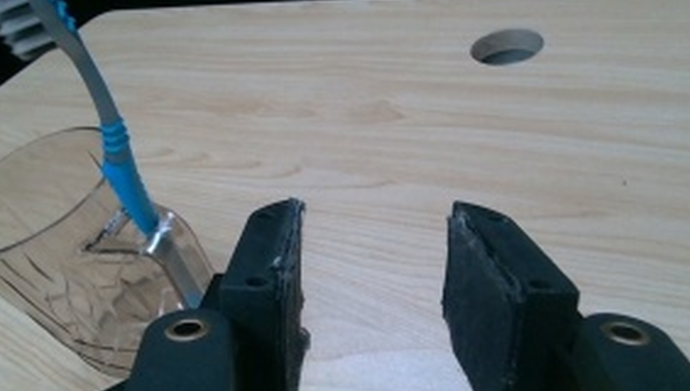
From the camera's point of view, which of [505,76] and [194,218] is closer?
[194,218]

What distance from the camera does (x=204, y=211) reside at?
0.34 m

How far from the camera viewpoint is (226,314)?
0.07m

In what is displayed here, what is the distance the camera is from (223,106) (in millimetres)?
431

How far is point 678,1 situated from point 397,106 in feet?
0.67

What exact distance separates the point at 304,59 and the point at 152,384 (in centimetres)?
41.7

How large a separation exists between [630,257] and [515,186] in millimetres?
69

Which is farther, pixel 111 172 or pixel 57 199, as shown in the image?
pixel 57 199

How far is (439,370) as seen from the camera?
21.9 centimetres

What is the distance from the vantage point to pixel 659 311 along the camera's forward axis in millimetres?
214

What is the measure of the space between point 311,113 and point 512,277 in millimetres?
323

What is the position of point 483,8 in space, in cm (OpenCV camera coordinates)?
(11.1, -15.0, 43.8)

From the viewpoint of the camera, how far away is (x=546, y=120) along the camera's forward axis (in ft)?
1.04

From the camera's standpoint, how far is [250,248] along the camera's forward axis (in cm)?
8.6

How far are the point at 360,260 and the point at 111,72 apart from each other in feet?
1.32

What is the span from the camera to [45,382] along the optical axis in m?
0.27

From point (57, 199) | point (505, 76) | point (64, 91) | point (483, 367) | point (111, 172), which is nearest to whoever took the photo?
point (483, 367)

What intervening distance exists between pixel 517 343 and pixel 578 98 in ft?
0.94

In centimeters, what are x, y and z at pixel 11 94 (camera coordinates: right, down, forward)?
(-36.7, -11.1, 57.9)

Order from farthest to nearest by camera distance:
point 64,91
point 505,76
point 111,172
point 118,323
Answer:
point 64,91 > point 505,76 > point 118,323 > point 111,172

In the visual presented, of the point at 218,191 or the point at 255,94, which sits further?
the point at 255,94

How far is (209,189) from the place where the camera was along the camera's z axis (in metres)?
0.35

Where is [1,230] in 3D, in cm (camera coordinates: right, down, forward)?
(-15.7, 1.6, 23.7)
